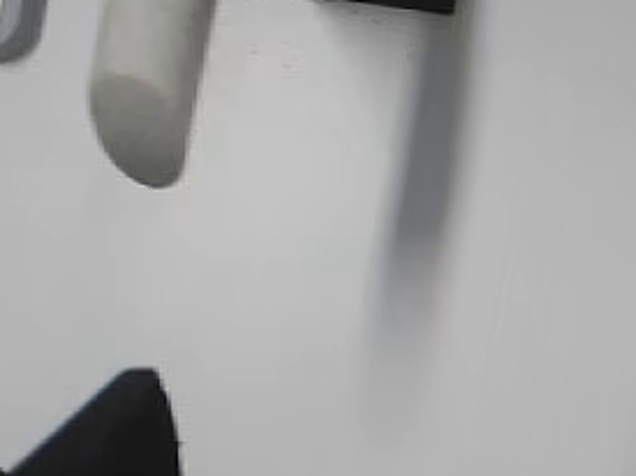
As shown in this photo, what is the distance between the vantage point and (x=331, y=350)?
35.8 cm

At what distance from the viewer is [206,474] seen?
36.3 cm

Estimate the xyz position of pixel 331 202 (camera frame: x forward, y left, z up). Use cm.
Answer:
(36.2, -0.4, 1.1)

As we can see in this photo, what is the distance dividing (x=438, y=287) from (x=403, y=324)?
16 mm

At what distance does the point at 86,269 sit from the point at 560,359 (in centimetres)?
15.3

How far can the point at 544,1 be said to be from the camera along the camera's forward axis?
353mm

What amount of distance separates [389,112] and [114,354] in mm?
116

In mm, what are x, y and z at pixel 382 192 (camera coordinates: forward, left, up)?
(359, -20, 14)

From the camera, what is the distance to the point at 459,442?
0.35 metres

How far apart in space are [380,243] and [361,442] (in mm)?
62

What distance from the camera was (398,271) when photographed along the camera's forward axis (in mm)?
356

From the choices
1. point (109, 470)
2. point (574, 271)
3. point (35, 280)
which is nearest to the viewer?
point (109, 470)

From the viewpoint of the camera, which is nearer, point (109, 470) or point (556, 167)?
point (109, 470)

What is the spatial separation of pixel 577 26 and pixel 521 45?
0.060ft

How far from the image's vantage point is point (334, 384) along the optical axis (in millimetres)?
357

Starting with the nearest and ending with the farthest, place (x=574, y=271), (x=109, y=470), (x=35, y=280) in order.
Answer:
(x=109, y=470) < (x=574, y=271) < (x=35, y=280)

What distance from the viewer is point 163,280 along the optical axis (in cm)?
37.0

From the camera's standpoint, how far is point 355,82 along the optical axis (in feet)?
1.19

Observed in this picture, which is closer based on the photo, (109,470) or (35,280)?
(109,470)

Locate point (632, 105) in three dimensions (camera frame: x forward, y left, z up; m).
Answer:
(0.346, -0.098, 0.042)

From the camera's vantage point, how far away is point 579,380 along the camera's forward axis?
343 mm

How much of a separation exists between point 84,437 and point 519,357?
25.8 centimetres

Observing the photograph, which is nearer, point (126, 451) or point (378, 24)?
point (126, 451)
